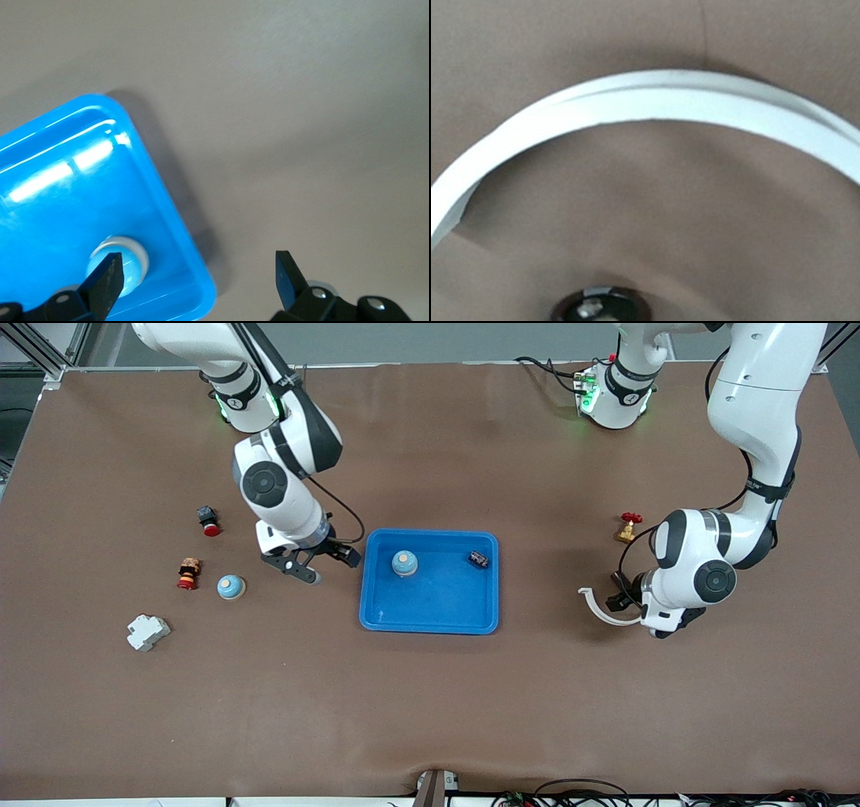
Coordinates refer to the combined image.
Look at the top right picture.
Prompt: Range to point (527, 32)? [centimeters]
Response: 14.8

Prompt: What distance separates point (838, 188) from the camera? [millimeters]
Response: 146

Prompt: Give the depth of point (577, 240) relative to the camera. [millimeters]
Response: 167

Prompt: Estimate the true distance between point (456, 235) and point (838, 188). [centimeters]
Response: 11.4

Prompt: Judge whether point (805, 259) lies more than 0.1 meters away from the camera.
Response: yes

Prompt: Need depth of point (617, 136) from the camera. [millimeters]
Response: 153

